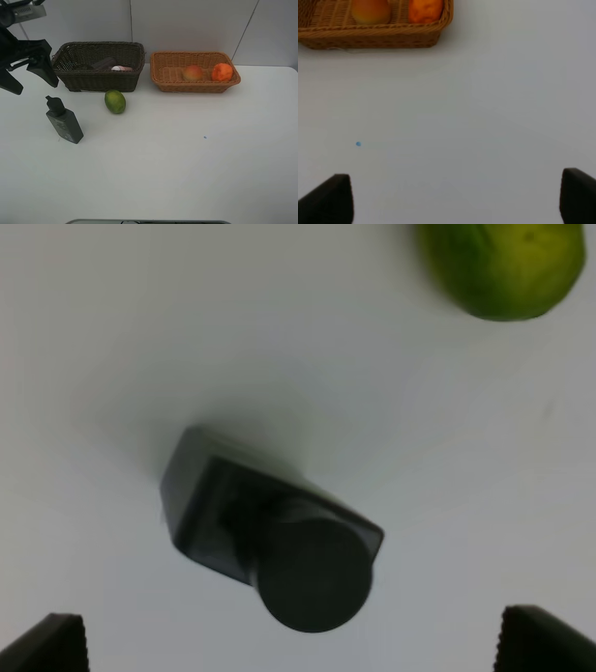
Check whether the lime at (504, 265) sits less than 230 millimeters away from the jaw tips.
yes
